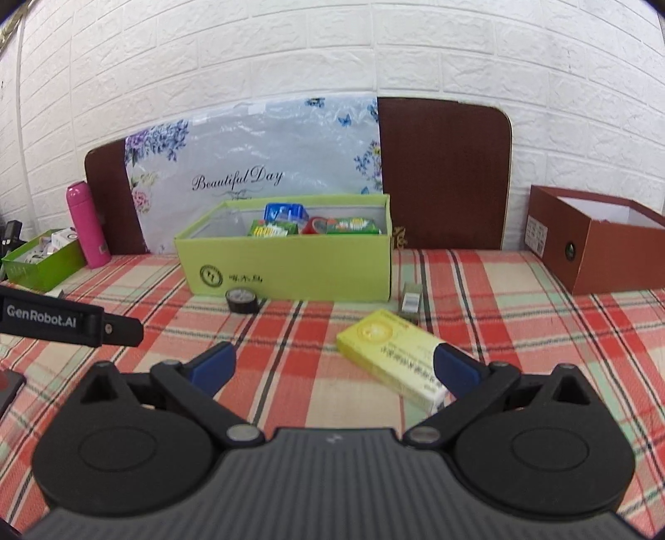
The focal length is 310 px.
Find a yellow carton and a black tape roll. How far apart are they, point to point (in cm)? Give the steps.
Yellow carton: at (395, 357), depth ≈ 26.4 cm
Black tape roll: at (242, 300), depth ≈ 35.8 cm
Difference across the image ≈ 16.9 cm
Depth difference = 35.8 - 26.4 = 9.4 cm
Straight-line distance = √(difference across the image² + depth difference²) = √(16.9² + 9.4²) = 19.3 cm
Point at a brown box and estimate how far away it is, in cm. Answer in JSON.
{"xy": [599, 241], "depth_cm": 28.2}
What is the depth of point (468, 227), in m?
0.468
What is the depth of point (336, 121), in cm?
42.3
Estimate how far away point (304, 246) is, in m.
0.341
